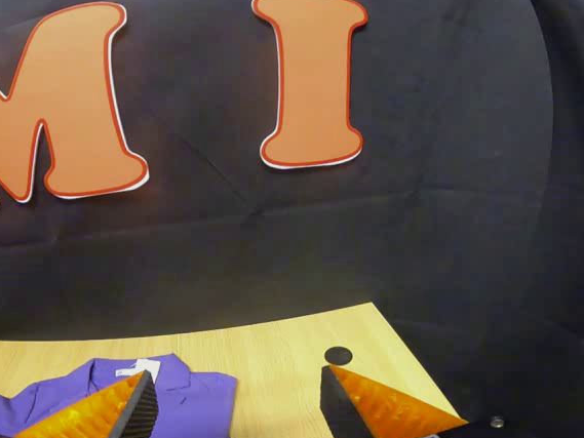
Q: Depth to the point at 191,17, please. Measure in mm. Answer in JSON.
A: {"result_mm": 313}
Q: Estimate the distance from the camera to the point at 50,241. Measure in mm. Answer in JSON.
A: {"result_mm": 408}
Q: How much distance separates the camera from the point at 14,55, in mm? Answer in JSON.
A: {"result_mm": 246}
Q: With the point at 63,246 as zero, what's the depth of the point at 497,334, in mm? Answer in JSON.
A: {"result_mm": 318}
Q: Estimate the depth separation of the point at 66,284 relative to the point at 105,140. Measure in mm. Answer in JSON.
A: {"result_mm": 109}
